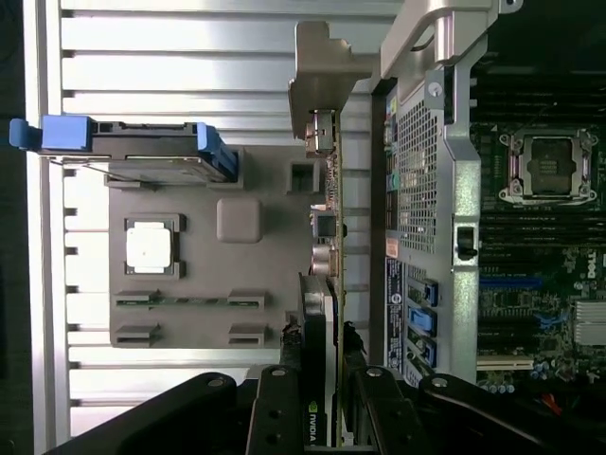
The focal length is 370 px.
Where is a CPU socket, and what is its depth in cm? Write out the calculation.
Location: (550, 160)
Edge pixels: (548, 130), (548, 204)
Apparent size = 204 - 130 = 74 px
Real size ~ 7.4 cm
Depth = focal length * real size / apparent size = 370 * 7.4 / 74 = 37.0 cm
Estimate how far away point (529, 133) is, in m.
0.37
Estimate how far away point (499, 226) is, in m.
0.37
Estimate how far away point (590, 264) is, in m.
0.38
